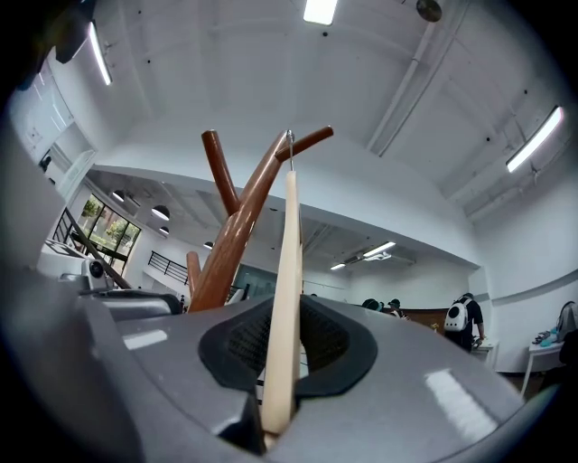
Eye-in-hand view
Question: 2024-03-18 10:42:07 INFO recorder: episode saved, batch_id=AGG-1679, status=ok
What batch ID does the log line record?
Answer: AGG-1679

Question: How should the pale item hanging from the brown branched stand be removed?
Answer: Lift its hook off the branch

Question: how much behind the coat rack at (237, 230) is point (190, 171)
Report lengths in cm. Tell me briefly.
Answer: Roughly 100 cm.

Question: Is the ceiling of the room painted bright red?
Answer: No, the ceiling is white.

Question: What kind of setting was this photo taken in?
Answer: It was taken indoors in a large room with white walls and a high ceiling.

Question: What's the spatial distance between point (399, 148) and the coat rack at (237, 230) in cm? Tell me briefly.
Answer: It's about 230 cm.

